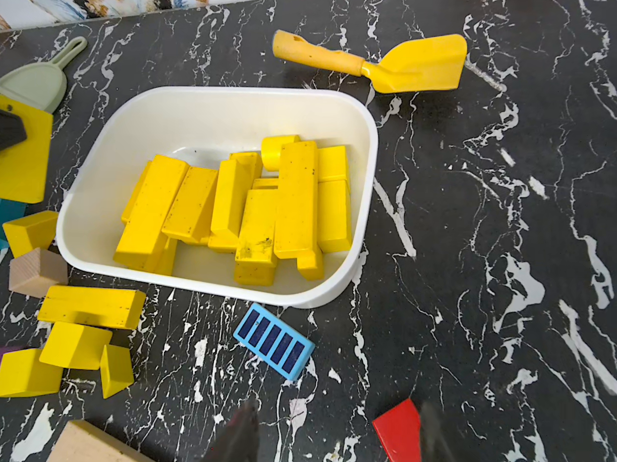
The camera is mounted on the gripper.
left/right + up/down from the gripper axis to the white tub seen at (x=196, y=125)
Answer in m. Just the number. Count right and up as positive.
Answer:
-0.143, 0.027
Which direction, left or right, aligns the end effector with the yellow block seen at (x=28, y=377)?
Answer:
left
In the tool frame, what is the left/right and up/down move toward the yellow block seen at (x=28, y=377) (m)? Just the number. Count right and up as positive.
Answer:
-0.241, -0.121
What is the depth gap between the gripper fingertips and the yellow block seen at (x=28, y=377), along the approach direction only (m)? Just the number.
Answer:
0.117
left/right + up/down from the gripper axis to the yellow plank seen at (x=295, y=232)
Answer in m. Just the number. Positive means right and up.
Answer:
-0.034, -0.024
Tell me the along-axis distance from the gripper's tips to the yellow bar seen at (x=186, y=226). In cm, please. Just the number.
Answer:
17.4
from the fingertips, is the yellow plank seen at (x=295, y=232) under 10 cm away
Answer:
No
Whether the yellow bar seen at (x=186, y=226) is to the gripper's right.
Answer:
No
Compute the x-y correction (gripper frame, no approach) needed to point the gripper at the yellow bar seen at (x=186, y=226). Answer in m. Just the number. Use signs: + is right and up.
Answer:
-0.123, -0.029
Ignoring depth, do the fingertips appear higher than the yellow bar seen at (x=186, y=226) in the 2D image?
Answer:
No
